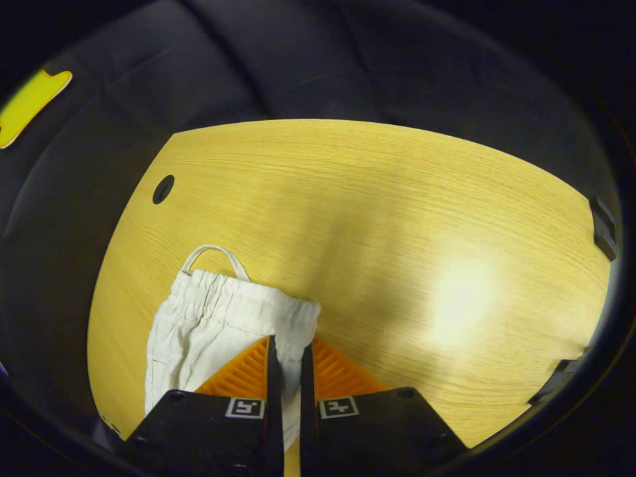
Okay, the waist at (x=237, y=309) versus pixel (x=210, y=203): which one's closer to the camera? waist at (x=237, y=309)
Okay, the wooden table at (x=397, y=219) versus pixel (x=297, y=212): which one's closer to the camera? wooden table at (x=397, y=219)
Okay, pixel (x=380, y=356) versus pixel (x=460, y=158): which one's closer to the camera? pixel (x=380, y=356)
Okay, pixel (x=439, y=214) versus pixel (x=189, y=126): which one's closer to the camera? pixel (x=439, y=214)
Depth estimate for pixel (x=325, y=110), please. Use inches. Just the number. 17.3
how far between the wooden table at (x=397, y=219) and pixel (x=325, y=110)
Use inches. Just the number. 17.1
